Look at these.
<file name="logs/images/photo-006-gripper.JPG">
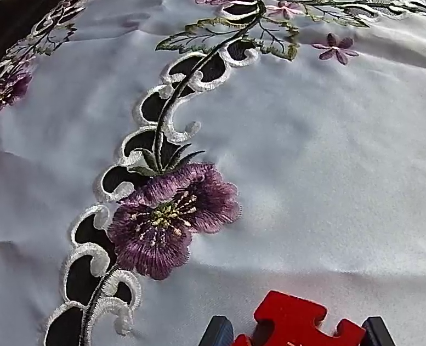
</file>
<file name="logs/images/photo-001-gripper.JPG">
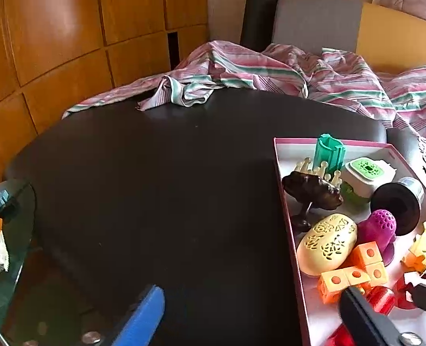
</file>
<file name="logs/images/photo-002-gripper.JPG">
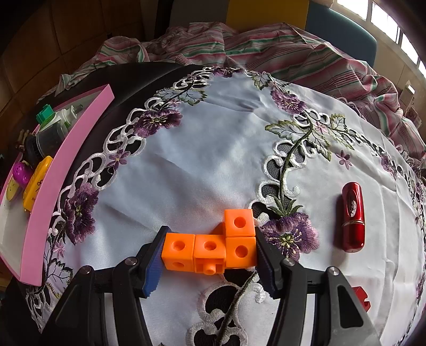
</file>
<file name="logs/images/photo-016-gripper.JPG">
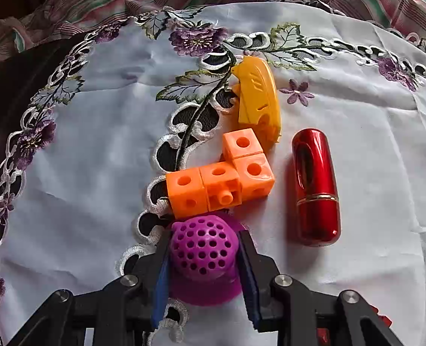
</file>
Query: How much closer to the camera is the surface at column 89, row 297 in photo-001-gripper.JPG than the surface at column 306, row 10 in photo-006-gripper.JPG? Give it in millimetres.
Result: 30 millimeters.
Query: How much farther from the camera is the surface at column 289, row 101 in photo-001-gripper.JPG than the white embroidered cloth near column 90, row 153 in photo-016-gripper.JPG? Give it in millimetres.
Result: 367 millimeters.
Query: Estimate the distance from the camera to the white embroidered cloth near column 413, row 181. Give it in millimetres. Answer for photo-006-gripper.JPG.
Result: 141 millimeters.
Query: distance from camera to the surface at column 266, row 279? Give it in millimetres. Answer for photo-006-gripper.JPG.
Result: 127 millimeters.
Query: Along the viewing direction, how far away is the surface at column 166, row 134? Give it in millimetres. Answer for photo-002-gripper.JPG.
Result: 168 millimeters.
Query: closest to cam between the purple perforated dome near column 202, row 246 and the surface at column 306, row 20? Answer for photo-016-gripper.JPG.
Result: The purple perforated dome near column 202, row 246.
